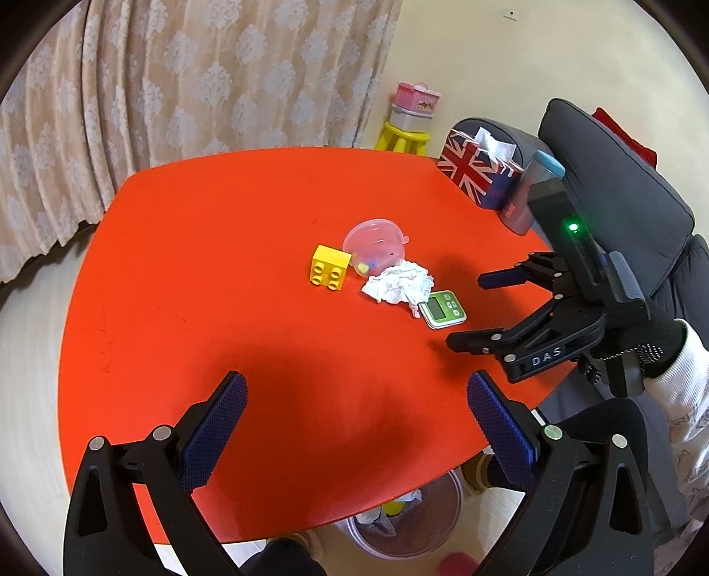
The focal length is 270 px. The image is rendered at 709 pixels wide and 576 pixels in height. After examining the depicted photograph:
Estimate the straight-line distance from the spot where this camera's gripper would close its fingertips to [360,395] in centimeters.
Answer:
7.6

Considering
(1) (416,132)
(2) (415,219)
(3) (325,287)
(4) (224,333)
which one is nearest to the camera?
(4) (224,333)

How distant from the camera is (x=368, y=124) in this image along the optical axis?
133.7 cm

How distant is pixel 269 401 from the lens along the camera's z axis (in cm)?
17.8

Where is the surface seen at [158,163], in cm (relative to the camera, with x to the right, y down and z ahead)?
(-74.4, -51.0, 72.1)

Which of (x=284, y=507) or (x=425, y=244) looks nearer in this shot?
(x=284, y=507)

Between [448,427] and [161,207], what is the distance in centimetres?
40.9

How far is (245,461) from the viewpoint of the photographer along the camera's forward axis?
0.483 ft

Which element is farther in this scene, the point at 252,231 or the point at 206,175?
the point at 206,175

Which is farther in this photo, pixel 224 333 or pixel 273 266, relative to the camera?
pixel 273 266

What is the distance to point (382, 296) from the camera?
0.250 m

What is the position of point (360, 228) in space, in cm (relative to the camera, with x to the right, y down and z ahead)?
(0.2, -6.4, 23.7)

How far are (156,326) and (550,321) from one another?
0.996ft

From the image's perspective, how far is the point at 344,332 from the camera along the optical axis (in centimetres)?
22.9

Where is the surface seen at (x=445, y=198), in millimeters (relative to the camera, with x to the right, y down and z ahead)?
(153, -177, 436)

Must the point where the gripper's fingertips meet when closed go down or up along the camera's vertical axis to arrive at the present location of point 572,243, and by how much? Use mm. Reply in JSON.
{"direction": "up", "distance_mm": 69}

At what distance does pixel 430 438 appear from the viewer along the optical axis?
0.606ft

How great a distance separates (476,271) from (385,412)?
223mm

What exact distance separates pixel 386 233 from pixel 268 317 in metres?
0.128

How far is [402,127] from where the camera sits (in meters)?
1.294

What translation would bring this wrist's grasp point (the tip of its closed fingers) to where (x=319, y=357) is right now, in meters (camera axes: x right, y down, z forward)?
(-0.030, 0.010, 0.078)

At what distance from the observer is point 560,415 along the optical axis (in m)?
0.654

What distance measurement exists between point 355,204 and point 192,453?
13.57 inches

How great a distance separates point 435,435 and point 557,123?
1.158 meters

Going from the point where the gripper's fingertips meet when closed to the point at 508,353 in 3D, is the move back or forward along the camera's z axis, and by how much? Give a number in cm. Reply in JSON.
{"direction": "forward", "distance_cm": 2.6}

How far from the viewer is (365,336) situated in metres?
0.230

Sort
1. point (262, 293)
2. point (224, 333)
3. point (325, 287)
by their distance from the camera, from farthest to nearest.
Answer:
point (325, 287)
point (262, 293)
point (224, 333)
